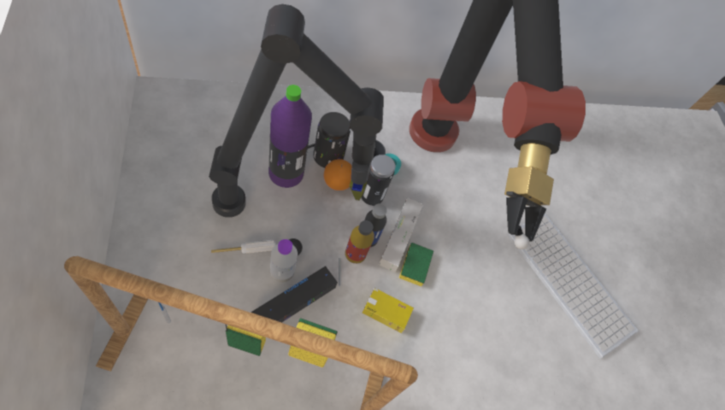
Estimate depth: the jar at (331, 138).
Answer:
127 centimeters
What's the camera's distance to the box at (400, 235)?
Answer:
129 centimeters
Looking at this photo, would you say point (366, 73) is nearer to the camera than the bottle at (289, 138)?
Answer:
No
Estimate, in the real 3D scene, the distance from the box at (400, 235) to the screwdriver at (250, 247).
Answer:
35 centimeters
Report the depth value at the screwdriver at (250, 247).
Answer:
122 centimeters
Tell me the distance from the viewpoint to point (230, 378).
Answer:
110 centimeters
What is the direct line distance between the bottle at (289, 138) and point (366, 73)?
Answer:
54 centimeters
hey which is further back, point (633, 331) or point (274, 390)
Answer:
Point (633, 331)
